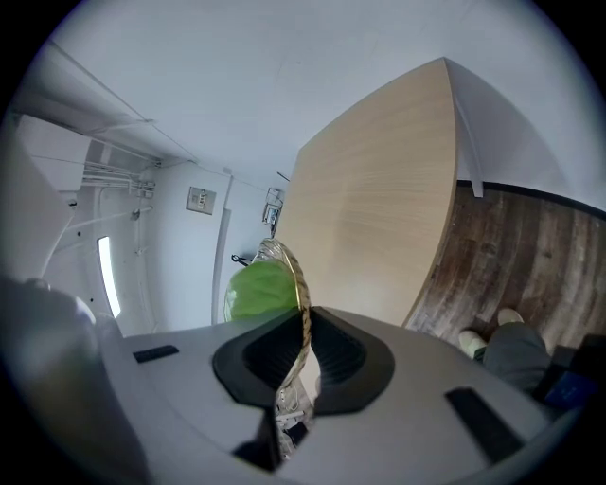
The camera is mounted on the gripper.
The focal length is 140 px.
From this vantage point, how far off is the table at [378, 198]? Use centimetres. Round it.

29

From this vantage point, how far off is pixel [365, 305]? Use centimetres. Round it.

26

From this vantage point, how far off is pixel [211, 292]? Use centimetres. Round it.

295

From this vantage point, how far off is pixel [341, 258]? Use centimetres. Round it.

37

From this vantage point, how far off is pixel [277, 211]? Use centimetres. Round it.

274

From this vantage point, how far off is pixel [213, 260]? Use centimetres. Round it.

281

